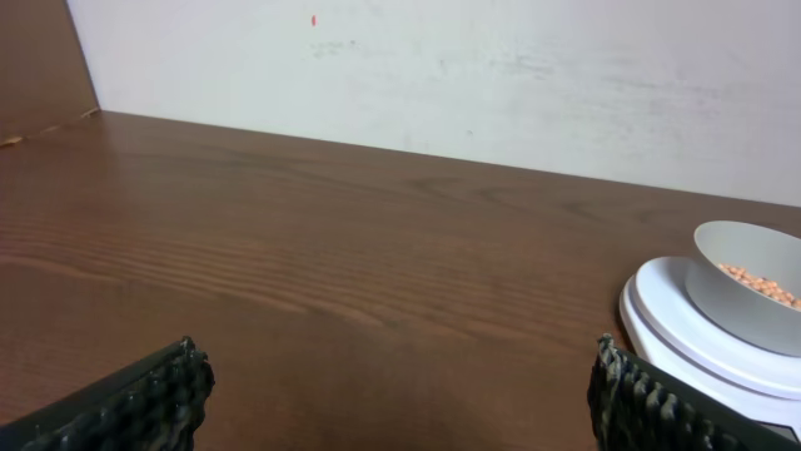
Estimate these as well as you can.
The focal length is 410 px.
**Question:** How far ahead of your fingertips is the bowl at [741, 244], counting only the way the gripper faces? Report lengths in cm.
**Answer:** 23.4cm

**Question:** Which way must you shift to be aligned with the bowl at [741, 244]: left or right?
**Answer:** right

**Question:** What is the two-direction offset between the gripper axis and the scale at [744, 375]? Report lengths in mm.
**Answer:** right: 233mm, then down: 140mm

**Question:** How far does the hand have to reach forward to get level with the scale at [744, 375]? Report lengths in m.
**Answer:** 0.132m

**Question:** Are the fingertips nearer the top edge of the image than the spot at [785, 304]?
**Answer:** no

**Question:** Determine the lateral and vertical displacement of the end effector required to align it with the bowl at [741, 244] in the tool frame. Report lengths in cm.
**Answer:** right: 29.1cm, then down: 9.5cm

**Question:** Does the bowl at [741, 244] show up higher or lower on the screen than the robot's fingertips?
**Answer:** higher

